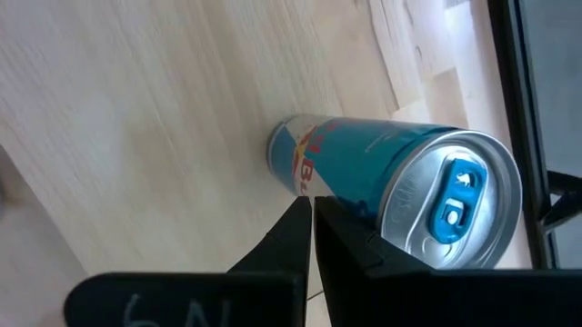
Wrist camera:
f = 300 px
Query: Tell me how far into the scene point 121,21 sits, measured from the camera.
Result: 16.5 centimetres
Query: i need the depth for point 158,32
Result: 17.2 centimetres
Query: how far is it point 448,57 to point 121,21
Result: 27.9 centimetres
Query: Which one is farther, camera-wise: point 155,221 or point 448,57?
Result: point 448,57
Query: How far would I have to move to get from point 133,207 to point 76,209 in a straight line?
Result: 3.1 centimetres
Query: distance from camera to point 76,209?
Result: 17.5 centimetres
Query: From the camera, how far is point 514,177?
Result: 10.3 centimetres
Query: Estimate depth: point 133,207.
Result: 18.4 centimetres
